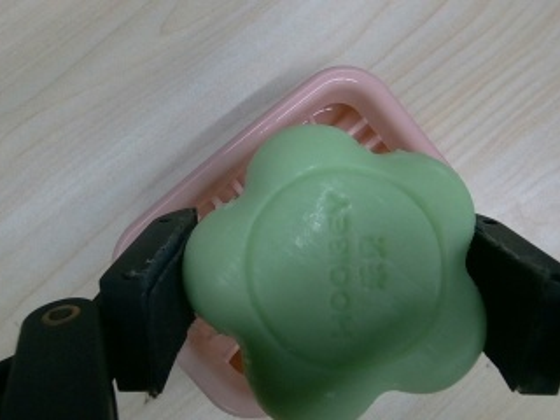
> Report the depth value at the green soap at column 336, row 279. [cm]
7.4
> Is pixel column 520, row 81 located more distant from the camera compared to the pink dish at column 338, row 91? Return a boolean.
true
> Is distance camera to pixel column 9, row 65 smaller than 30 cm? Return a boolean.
true
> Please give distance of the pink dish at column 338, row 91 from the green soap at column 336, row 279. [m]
0.091
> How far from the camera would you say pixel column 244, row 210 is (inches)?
3.0
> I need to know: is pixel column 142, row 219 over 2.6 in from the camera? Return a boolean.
true
